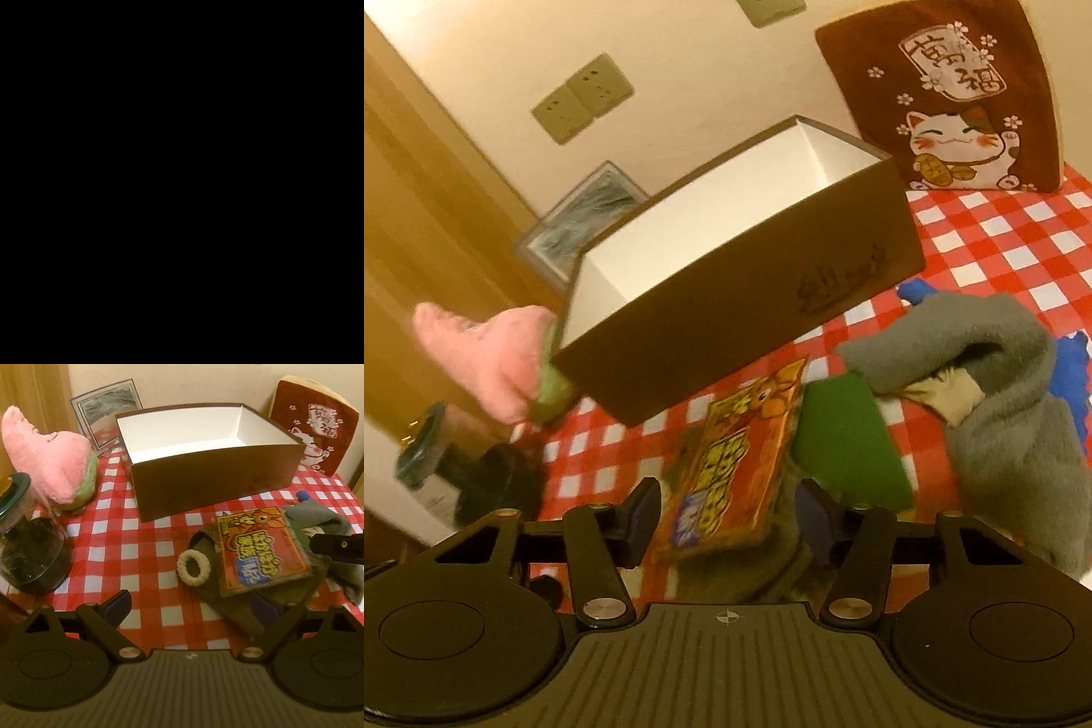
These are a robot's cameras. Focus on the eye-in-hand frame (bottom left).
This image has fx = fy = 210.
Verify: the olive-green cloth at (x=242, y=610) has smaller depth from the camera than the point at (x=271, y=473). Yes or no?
yes
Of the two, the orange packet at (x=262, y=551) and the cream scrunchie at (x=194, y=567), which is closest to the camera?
orange packet
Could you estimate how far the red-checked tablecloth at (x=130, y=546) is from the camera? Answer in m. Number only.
0.330
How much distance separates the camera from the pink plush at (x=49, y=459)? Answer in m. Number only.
0.267
